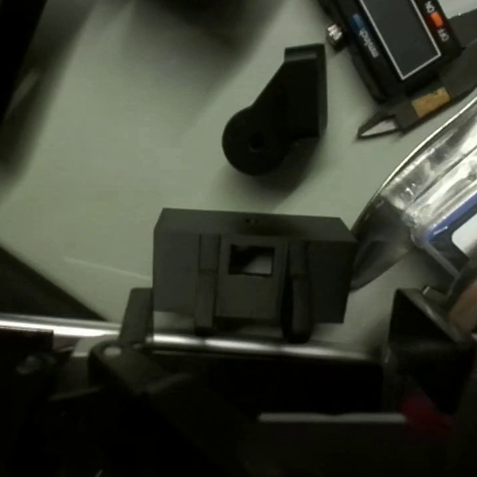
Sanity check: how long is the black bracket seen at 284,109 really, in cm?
4.5cm
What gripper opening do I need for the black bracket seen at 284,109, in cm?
2.5cm
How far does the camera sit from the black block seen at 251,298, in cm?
15.9cm
